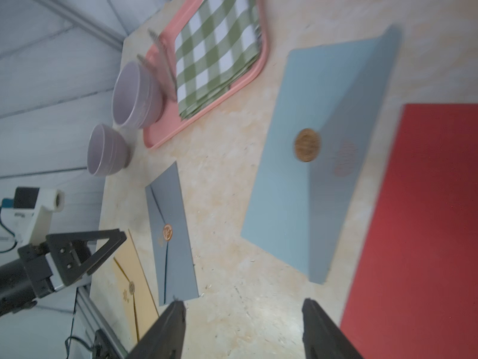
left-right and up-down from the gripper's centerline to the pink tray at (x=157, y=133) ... Left by 17.8 cm, up by 0.2 cm
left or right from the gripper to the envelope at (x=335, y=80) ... Right
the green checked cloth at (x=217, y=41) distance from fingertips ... 33.0 cm
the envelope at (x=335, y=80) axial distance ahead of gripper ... 16.7 cm
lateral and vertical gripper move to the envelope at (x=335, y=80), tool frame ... Right by 9.0 cm, up by 9.0 cm
